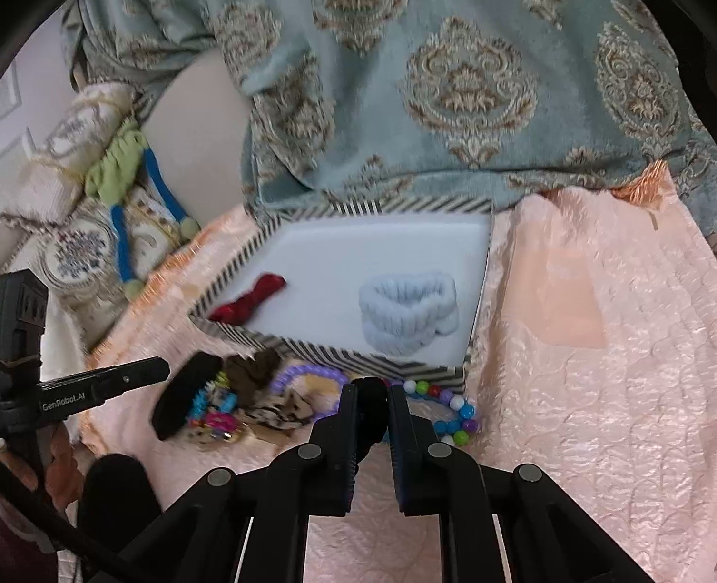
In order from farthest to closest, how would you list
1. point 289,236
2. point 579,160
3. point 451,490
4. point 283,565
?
point 289,236 > point 579,160 > point 451,490 > point 283,565

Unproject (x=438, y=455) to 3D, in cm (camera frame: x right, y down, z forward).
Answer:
(2.2, 4.5, 7.0)

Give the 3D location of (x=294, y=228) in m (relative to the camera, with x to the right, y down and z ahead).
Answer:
(-0.104, -0.104, 0.462)

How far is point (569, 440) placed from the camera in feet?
0.428

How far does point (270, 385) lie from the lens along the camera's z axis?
241 mm

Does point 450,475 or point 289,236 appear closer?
point 450,475

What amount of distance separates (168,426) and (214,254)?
1.281 ft

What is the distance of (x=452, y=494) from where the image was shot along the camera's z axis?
0.055 meters

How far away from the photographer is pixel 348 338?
0.263 m

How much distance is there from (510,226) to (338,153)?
1.071 feet

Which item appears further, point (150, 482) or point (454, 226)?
point (454, 226)

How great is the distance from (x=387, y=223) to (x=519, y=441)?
1.004 ft

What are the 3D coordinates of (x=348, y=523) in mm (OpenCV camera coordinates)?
(-7, 140, 137)

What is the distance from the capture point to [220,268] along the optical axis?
0.493 m

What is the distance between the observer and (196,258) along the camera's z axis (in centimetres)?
55.1

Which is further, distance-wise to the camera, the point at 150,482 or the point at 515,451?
the point at 150,482

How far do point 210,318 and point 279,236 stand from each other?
0.187 metres

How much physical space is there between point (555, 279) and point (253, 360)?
0.928ft

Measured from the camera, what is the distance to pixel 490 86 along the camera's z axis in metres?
0.323

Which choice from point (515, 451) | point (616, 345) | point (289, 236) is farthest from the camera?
point (289, 236)

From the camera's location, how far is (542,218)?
0.274 m

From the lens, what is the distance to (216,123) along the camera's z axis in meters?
0.582

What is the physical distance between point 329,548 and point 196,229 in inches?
36.65
